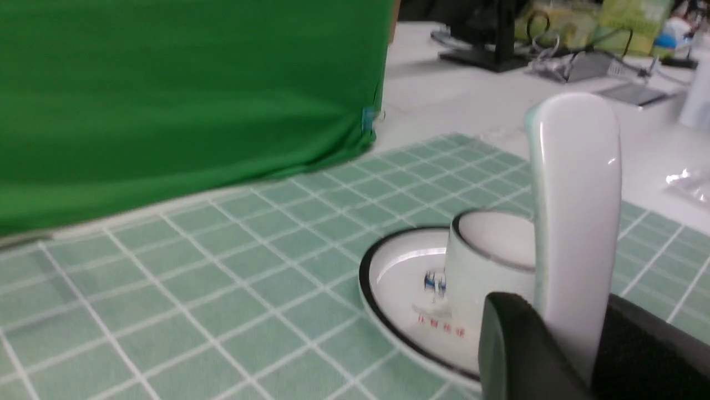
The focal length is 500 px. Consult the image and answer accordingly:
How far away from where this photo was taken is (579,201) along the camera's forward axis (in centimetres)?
10.2

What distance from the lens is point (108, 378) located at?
27.8 centimetres

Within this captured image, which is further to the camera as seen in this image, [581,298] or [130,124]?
[130,124]

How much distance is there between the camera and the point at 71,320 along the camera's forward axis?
311mm

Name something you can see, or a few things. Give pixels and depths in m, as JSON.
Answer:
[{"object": "spoon", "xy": [577, 221], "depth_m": 0.103}]

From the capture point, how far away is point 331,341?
0.332 metres

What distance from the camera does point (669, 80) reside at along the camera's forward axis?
1.488 meters

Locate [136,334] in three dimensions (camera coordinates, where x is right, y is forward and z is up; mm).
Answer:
(-135, 310, -79)

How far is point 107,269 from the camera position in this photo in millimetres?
360

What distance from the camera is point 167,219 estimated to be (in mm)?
431

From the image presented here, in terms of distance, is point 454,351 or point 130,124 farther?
point 130,124

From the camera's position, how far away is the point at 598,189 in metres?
0.102

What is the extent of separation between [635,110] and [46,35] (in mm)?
1110

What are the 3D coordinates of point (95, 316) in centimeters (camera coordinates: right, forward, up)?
(-16.4, 31.7, -7.0)

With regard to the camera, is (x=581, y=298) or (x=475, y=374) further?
(x=475, y=374)

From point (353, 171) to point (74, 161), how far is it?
0.942ft

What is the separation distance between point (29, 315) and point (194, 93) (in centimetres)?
21.4

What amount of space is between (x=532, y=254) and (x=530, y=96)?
31.82 inches
